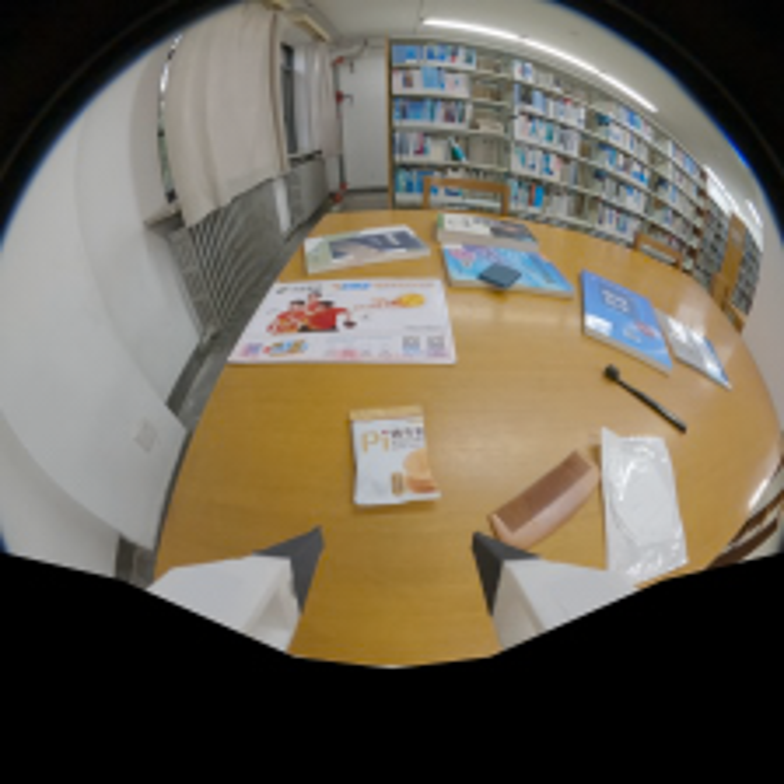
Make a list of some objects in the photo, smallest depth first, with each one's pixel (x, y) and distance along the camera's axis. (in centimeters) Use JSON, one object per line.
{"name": "snack packet", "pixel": [390, 453], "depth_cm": 29.0}
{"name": "white printed poster", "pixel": [302, 320], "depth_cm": 45.9}
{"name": "blue book", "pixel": [617, 316], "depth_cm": 46.2}
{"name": "dark blue square object", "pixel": [498, 274], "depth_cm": 51.8}
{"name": "blue book", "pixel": [463, 264], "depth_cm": 55.4}
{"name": "magazine", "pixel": [327, 253], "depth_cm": 59.4}
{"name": "magazine", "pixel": [453, 229], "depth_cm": 65.8}
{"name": "metal radiator", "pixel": [218, 257], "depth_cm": 137.9}

